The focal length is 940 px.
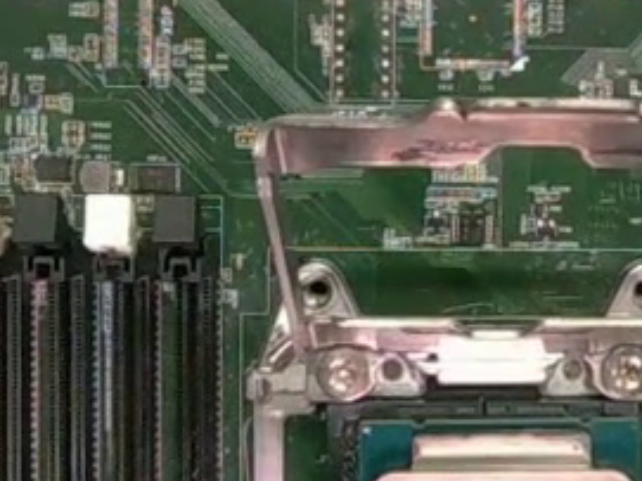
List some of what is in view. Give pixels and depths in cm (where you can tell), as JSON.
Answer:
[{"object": "open socket", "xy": [344, 370], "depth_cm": 15.5}, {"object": "load plate", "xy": [531, 145]}]

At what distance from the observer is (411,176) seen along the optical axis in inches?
6.23

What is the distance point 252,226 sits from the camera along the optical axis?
16.0cm

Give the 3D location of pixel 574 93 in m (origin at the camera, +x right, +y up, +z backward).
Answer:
(0.043, 0.025, -0.155)

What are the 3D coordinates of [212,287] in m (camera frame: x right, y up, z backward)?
(-0.018, -0.008, -0.160)

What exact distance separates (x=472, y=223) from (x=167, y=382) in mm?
57

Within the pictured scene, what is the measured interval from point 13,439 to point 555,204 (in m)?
0.098

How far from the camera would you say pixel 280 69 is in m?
0.158

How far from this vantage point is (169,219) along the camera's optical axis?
0.144 metres

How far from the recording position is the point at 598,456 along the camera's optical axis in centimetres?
15.0

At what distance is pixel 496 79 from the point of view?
0.155 m

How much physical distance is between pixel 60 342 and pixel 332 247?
47 millimetres

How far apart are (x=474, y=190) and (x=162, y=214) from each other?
0.168 feet

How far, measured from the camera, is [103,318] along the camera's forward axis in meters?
0.160

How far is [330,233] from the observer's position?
0.159m
